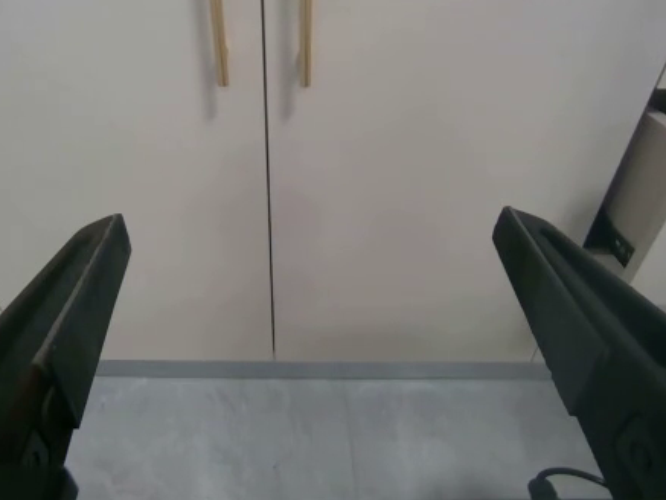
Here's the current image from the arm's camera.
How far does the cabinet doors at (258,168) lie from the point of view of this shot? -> about 0.576 m
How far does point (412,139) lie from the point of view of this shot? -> about 0.570 m
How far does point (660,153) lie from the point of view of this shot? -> about 0.565 m
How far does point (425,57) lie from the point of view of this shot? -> about 0.515 m
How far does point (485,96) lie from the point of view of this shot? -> about 0.546 m
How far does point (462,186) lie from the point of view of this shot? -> about 0.614 m
